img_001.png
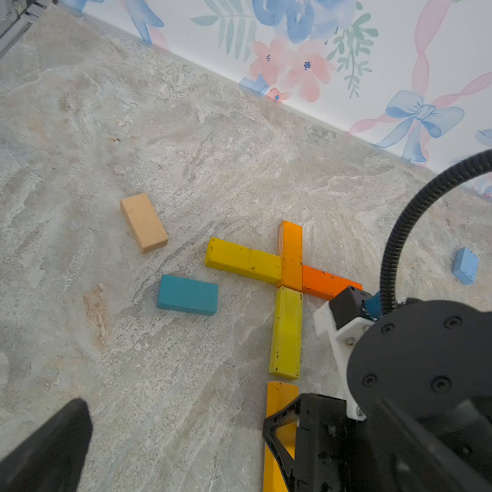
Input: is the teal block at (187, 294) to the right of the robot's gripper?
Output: Nope.
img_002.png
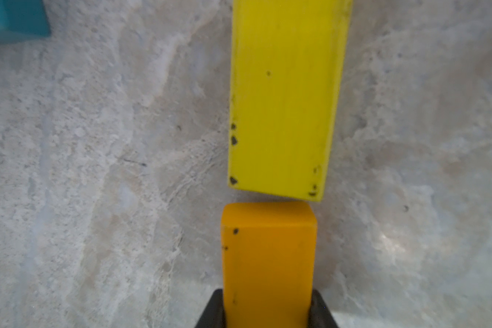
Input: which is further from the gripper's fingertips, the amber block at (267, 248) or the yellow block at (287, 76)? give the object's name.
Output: yellow block
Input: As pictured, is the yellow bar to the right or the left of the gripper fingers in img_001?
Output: right
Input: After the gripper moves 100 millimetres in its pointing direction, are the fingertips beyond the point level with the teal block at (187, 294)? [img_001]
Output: Nope.
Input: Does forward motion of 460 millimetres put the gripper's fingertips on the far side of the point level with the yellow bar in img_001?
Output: Yep.
